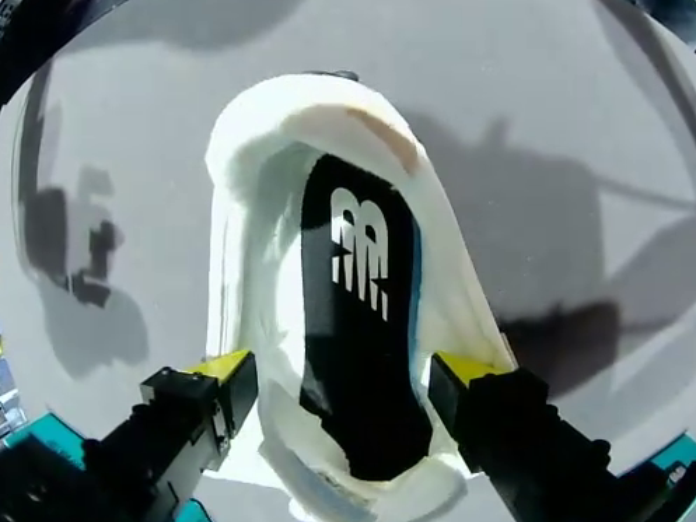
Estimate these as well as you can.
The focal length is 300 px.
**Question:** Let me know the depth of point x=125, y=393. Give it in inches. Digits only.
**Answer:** 8.8

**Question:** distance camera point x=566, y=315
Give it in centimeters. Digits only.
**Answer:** 17.4

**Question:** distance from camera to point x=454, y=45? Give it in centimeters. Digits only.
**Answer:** 15.9

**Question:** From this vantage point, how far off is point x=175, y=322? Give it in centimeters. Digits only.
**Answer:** 20.4

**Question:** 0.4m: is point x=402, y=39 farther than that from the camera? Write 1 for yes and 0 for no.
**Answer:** 0

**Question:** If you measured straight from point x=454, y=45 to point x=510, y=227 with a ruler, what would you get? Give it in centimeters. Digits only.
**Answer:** 13.5

